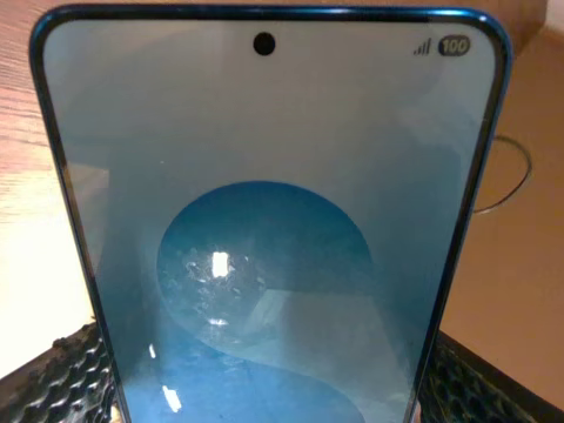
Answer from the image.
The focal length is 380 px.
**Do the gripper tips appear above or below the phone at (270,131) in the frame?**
below

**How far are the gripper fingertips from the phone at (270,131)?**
5.6 cm

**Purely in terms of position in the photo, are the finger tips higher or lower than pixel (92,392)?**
higher

